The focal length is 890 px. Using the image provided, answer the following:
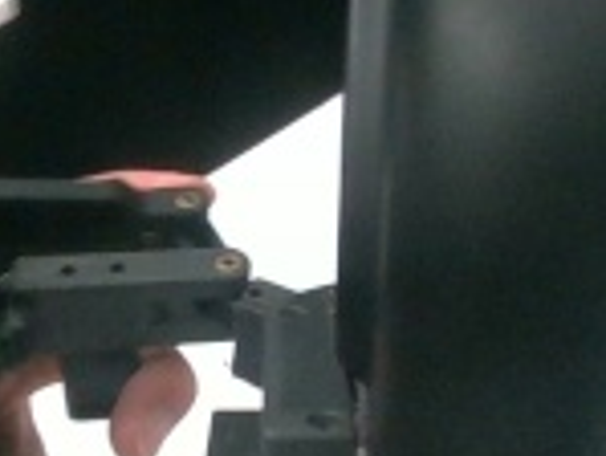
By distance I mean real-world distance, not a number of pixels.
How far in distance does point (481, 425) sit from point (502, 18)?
2.1 centimetres

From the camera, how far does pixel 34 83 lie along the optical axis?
100.4 cm

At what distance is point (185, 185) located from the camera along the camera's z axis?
199 millimetres

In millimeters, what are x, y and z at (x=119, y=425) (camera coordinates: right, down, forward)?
(-38, 41, 179)

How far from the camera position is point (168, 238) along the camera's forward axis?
192 mm

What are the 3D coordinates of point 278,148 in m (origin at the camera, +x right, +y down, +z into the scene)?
(-0.016, -0.049, 0.566)

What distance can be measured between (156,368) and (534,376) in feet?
0.471

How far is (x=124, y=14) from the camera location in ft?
3.474

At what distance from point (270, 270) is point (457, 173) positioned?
16.50 inches

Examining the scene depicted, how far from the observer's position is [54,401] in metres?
0.421

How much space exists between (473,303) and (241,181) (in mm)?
504

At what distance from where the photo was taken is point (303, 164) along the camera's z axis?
54.0 centimetres

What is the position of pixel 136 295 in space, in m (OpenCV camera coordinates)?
(-0.034, 0.014, 0.175)

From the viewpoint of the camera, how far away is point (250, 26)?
117.9 centimetres

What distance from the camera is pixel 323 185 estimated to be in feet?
1.683

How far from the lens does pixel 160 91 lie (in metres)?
1.114

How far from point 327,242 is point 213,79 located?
733 millimetres
